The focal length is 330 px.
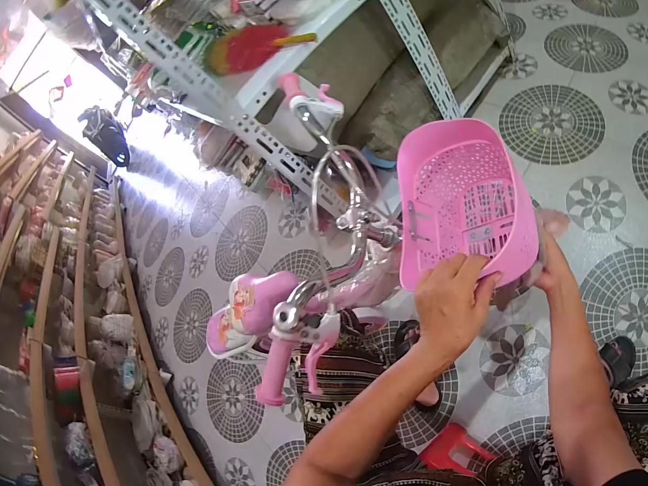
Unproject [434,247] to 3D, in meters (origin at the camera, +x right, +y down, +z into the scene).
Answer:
(0.171, 0.008, 0.495)

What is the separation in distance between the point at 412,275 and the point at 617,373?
59.1 cm

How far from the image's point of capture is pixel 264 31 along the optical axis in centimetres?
63.3

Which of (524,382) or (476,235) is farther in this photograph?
(524,382)

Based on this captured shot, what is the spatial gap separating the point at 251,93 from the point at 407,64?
1.756 feet

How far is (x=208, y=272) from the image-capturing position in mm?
1664

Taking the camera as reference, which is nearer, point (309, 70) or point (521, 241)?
point (521, 241)

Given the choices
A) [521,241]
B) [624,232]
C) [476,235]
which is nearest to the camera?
[521,241]

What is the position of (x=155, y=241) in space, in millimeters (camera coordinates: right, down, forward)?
(-1312, -4, 2317)

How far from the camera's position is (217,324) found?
846 mm

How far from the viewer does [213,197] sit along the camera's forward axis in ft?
6.48

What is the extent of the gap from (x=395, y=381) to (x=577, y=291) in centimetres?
29.9

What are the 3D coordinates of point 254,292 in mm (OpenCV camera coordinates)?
(-148, 101, 680)

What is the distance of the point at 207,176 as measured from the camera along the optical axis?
2.32 metres

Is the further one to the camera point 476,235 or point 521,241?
point 476,235

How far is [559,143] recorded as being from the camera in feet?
2.72

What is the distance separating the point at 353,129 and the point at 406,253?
57.6 centimetres

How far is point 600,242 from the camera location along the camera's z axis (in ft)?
2.15

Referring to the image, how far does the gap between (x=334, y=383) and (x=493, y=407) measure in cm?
48.7

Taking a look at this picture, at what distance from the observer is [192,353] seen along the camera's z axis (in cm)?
149.2

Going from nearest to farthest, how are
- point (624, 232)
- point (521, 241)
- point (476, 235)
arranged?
point (521, 241)
point (476, 235)
point (624, 232)

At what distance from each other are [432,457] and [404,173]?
0.54 metres

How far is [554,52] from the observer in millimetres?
962
